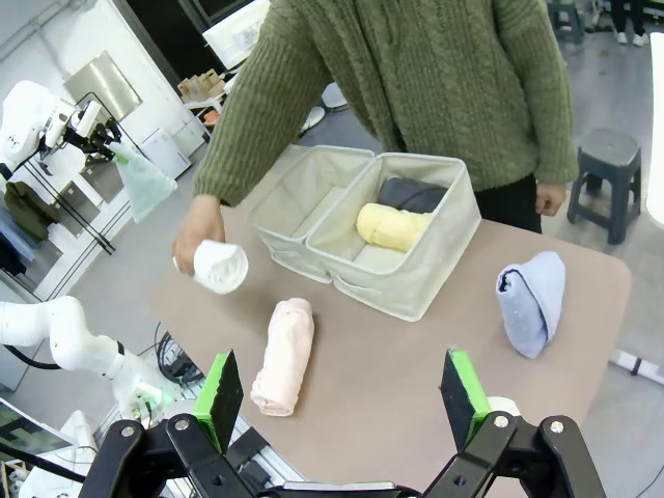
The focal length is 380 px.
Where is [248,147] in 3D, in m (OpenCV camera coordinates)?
(-0.157, -0.204, 0.666)

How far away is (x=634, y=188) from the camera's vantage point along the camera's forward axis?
1.42 m

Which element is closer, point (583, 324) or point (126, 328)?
point (583, 324)

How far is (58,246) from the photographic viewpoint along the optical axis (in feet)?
11.19

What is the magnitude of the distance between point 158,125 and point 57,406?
10.516 ft

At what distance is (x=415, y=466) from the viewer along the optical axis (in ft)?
1.63

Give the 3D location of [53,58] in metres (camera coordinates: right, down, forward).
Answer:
(-2.989, -2.134, 2.802)

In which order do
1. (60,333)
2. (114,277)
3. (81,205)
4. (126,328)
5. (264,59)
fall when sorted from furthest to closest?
(81,205), (114,277), (126,328), (60,333), (264,59)

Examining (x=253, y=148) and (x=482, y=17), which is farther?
(x=253, y=148)

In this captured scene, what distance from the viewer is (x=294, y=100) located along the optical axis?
26.34 inches

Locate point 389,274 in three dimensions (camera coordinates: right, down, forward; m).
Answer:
(0.086, 0.025, 0.570)

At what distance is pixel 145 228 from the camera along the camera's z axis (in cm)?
358.5

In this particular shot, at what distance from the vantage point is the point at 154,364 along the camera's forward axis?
1083mm

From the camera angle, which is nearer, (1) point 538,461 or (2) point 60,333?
(1) point 538,461

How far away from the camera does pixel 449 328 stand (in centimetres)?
62.1

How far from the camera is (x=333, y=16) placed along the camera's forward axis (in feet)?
1.80

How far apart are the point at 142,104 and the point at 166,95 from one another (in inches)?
12.40

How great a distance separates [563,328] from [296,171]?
2.277 feet

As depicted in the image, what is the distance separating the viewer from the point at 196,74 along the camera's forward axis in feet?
12.92

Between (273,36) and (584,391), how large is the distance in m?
0.79

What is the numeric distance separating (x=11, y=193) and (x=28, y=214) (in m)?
0.30

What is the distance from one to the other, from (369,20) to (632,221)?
1725 millimetres

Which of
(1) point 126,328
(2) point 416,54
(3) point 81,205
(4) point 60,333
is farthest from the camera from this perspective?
(3) point 81,205
